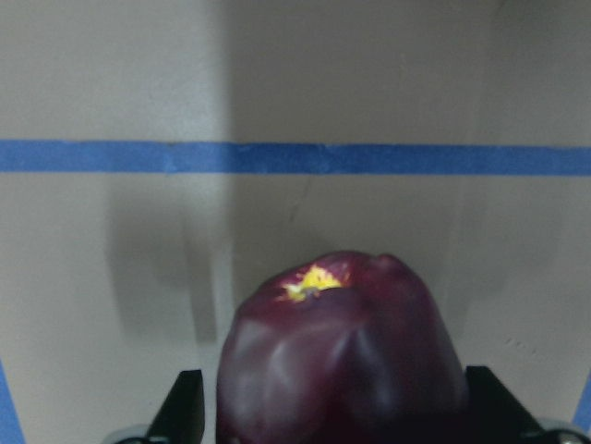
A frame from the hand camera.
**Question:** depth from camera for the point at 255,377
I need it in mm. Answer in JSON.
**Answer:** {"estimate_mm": 112}

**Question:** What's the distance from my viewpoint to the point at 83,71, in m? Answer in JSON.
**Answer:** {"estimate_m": 0.120}

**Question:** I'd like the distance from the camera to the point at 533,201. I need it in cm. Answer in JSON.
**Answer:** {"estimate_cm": 14.5}

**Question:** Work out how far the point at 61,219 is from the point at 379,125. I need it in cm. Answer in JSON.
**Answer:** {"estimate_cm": 10.4}

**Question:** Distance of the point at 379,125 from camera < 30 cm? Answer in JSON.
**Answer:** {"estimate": true}

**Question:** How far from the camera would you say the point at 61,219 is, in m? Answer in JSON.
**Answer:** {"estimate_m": 0.136}

